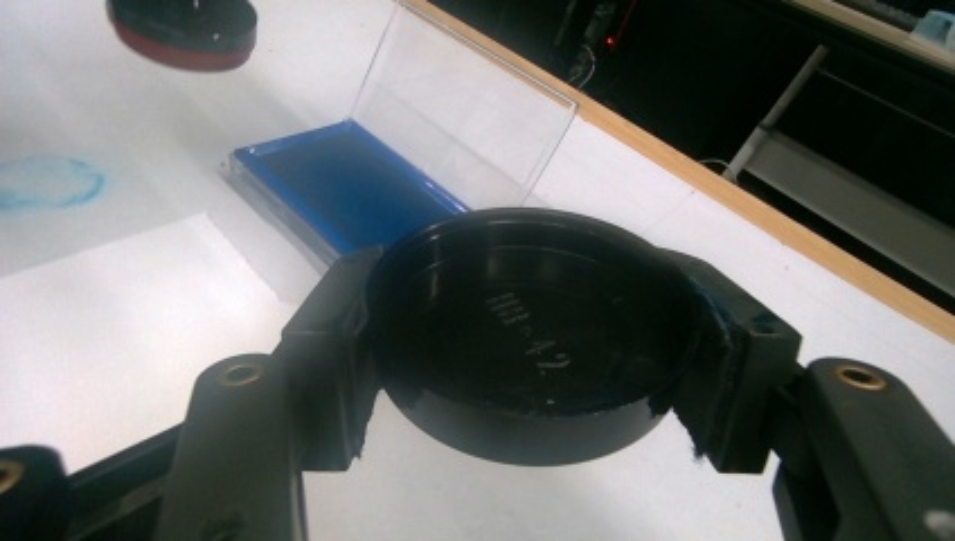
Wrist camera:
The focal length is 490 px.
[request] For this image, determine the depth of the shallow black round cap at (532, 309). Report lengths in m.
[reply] ~0.110 meters
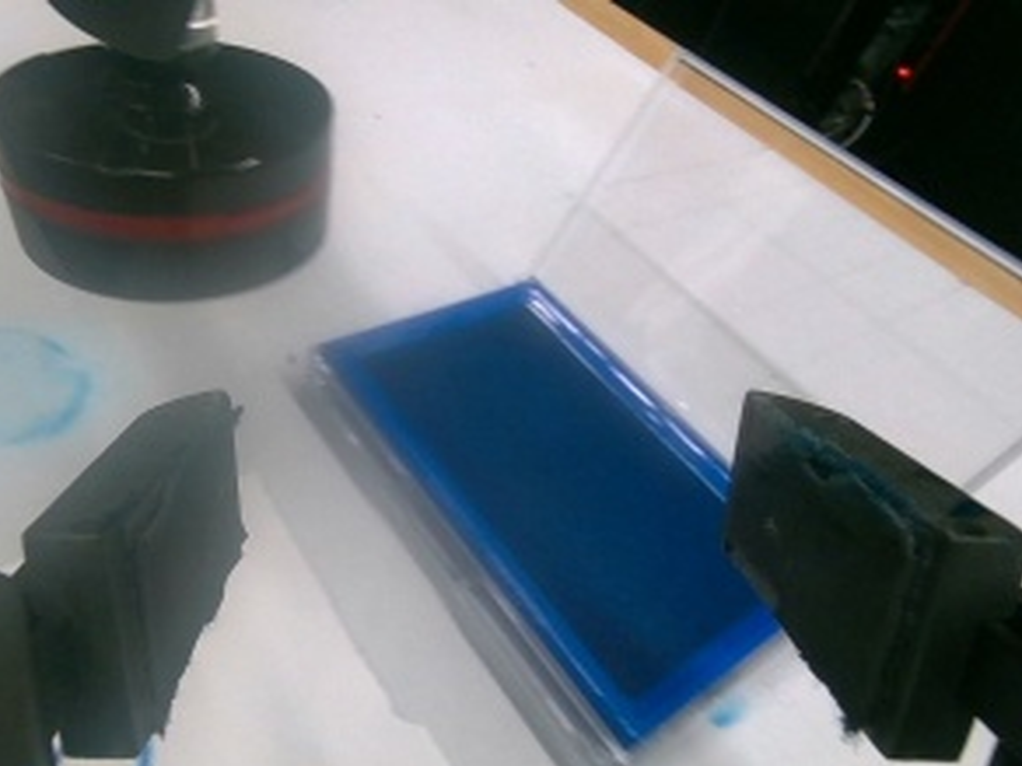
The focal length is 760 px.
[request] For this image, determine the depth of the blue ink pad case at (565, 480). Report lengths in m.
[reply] ~0.204 meters
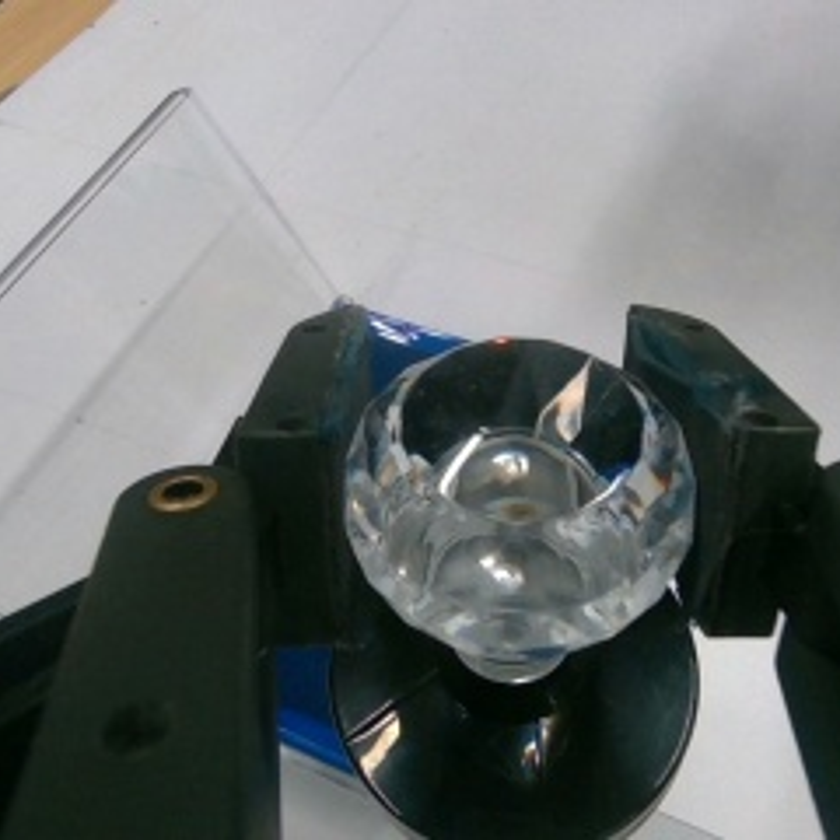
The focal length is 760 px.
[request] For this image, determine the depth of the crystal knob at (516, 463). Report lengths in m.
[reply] ~0.098 meters
